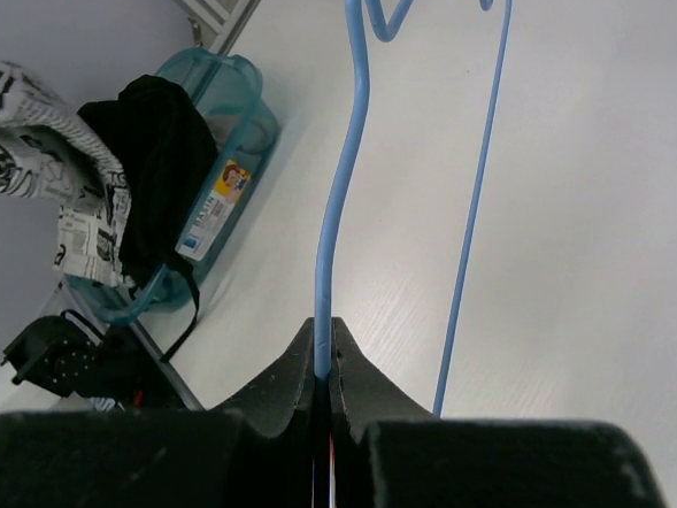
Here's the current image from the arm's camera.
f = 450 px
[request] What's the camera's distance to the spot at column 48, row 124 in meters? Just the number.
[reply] 0.444
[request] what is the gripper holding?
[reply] a light blue hanger
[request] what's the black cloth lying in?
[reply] the teal plastic basket
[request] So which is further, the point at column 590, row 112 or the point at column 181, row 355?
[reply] point at column 181, row 355
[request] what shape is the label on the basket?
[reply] it's a rectangle.
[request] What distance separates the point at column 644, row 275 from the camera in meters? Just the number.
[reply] 0.327
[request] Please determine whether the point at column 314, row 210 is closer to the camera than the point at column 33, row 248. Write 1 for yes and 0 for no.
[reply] 1
